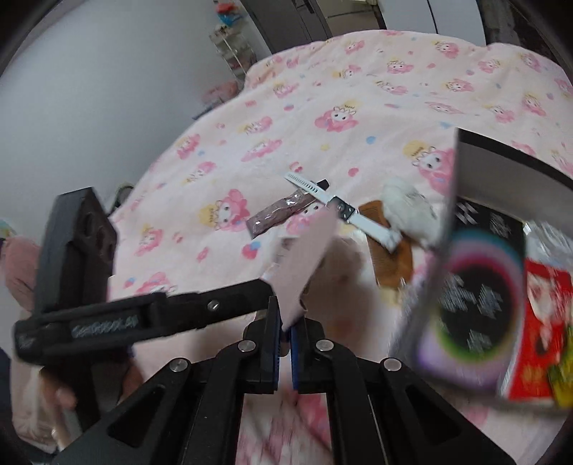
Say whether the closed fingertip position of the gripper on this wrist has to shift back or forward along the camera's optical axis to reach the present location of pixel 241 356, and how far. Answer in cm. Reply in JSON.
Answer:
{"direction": "back", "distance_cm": 5.6}

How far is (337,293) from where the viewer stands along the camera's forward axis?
0.224m

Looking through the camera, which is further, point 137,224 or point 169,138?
point 169,138

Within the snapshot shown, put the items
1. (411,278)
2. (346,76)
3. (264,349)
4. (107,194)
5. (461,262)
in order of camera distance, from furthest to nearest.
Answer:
(107,194) > (346,76) > (411,278) > (461,262) > (264,349)

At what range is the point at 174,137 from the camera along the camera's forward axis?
163.5 centimetres

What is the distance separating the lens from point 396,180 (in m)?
0.237

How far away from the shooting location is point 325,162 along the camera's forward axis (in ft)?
1.118

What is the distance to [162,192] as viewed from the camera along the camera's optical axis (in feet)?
1.597

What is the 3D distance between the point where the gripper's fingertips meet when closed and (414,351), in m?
0.116

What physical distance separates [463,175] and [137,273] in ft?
1.819

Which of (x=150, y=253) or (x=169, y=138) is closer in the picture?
(x=150, y=253)

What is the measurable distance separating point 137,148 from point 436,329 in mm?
2081

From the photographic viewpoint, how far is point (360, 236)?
0.253 metres

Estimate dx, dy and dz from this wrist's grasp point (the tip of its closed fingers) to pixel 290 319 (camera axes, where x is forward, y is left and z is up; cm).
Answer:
(-2.9, -0.2, 0.2)

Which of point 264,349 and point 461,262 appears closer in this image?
point 264,349

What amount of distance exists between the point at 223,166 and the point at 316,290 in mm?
343

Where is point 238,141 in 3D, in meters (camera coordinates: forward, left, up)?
(0.495, 0.112, 0.257)

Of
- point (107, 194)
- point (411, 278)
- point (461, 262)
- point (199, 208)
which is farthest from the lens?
point (107, 194)

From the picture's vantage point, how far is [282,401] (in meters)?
0.176

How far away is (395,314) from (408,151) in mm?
242

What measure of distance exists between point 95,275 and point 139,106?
2.012m

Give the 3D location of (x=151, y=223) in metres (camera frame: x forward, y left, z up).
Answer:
(0.442, 0.305, 0.049)

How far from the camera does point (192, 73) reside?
1.461m

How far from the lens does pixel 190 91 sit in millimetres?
1541

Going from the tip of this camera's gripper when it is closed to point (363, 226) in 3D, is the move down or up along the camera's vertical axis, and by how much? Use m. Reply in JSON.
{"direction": "up", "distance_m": 0.059}

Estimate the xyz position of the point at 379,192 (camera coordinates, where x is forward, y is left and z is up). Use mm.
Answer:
(272, -129, 71)

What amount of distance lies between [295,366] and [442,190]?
280 millimetres
